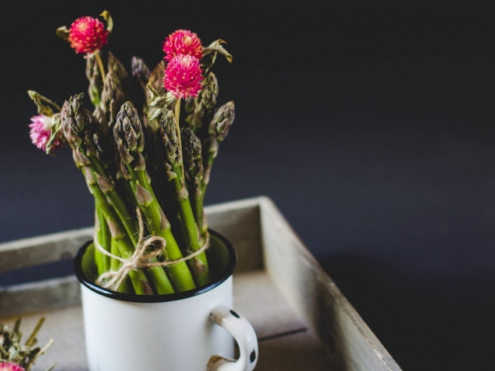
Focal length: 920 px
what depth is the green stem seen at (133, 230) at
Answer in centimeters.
around 49.2 cm
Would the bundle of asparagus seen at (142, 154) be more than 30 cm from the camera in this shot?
yes
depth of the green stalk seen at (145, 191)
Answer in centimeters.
around 47.2 cm
